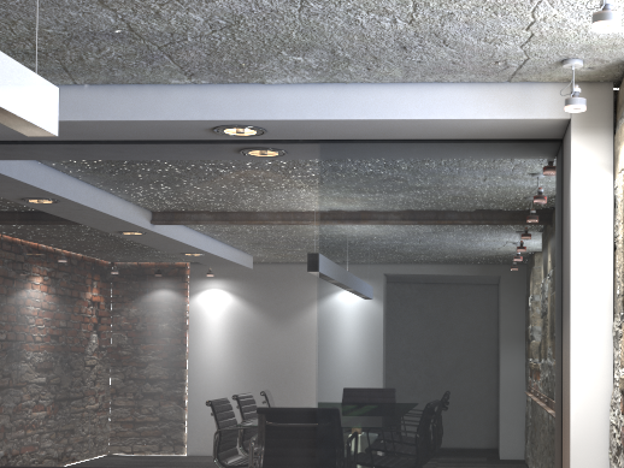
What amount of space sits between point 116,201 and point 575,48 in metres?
2.04

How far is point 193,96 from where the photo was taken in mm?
4148

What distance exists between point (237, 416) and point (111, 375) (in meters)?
0.56

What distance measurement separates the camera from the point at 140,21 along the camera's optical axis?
11.2 ft

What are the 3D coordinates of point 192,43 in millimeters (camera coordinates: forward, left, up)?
(3624, 386, 620)

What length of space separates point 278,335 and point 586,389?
1.30 metres

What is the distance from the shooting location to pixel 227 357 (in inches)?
175

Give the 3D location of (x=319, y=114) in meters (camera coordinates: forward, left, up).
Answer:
(4.07, -0.03, 0.44)

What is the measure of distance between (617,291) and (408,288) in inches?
37.4

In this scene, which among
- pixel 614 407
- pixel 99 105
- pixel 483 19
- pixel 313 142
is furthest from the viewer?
pixel 313 142

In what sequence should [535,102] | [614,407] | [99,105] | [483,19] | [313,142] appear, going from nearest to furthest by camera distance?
1. [483,19]
2. [614,407]
3. [535,102]
4. [99,105]
5. [313,142]

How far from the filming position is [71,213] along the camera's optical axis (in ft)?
15.1

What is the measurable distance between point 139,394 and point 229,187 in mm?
934

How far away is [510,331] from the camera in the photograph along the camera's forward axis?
13.9ft

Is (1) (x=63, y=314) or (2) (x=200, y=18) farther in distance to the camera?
(1) (x=63, y=314)

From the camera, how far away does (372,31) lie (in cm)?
342

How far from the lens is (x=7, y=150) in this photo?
4.68m

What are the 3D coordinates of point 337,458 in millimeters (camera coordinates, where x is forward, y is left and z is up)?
(4286, -103, -911)

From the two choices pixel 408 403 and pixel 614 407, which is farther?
pixel 408 403

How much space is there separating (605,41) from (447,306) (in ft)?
4.33

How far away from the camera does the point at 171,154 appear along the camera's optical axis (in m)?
4.57

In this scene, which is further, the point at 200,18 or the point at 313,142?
the point at 313,142

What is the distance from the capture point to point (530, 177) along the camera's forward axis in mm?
4295
